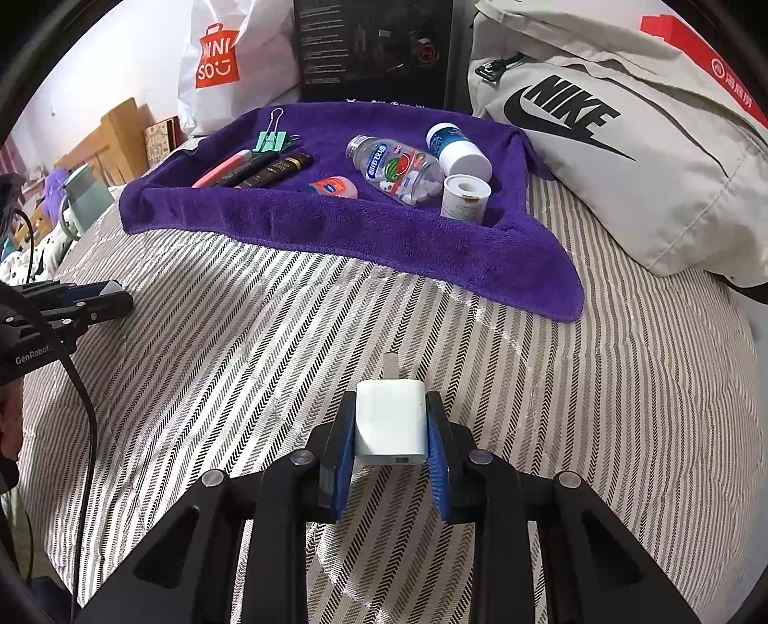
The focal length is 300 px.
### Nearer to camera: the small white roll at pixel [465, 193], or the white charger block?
That's the white charger block.

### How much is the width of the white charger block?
About 0.025 metres across.

